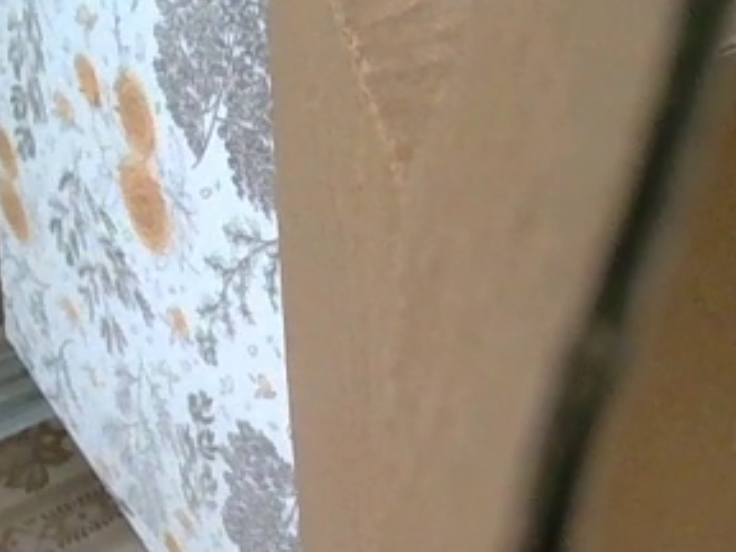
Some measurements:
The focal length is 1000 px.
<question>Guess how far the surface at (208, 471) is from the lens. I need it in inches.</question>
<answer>18.9 in</answer>
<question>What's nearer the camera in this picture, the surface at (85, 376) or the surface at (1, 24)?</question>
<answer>the surface at (1, 24)</answer>
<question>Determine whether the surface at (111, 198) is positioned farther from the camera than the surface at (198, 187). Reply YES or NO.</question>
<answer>YES</answer>
